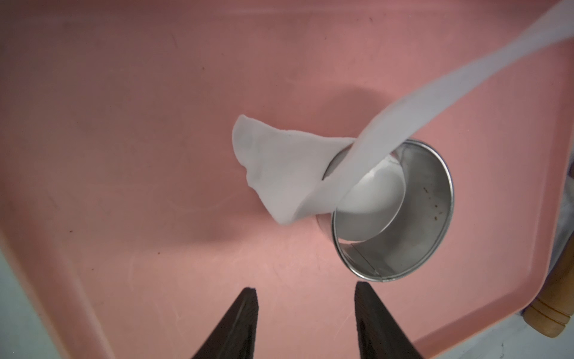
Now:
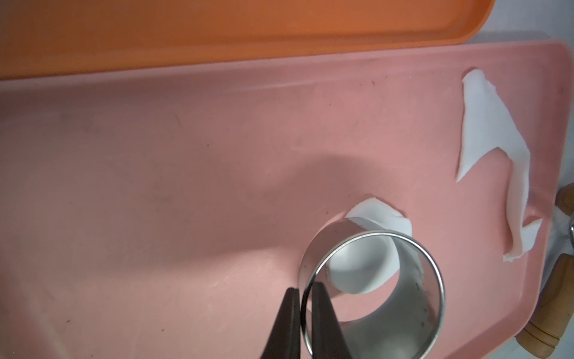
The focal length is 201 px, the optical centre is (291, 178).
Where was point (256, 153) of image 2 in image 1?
[251, 81]
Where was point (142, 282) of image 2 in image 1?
[140, 203]
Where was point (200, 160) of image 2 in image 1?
[196, 83]
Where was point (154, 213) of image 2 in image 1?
[152, 133]
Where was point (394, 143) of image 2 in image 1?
[393, 86]
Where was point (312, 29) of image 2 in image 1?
out of view
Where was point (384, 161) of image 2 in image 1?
[382, 104]
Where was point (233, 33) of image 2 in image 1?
out of view
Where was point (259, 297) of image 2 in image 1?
[253, 233]
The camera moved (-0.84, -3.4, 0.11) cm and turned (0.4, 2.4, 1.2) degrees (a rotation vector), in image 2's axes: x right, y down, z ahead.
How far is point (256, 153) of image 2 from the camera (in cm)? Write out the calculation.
Match in image 1: (251, 81)
Lens distortion: small, but non-square pixels can throw off triangulation
Estimated depth ≈ 10.4 cm
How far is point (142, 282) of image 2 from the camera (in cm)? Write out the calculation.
Match in image 1: (140, 203)
Lens distortion: small, but non-square pixels can throw off triangulation
Estimated depth ≈ 9.9 cm
